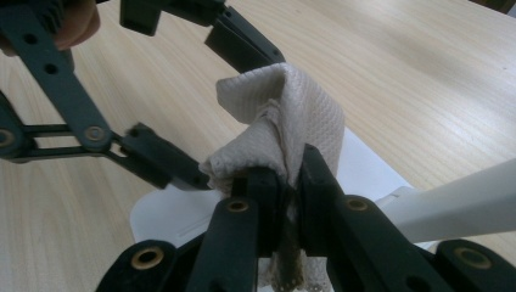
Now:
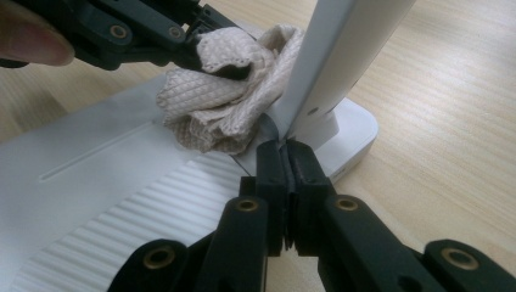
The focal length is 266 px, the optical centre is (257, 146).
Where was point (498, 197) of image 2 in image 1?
out of view
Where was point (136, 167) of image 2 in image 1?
hidden
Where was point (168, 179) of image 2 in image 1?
hidden
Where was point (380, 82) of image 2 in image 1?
[445, 164]
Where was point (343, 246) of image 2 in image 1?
on the gripper
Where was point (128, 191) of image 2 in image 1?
hidden
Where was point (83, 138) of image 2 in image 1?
[202, 199]
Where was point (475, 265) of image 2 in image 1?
on the gripper
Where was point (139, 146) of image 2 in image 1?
hidden
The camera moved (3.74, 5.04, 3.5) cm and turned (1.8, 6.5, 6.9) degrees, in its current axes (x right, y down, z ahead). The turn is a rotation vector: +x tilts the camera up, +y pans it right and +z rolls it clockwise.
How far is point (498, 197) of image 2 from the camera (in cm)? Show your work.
Match in image 1: out of view, so can't triangulate
Depth by eye ≈ 13.1 cm
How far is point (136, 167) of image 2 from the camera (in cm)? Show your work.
Match in image 1: hidden, so can't triangulate
Depth by eye ≈ 12.3 cm
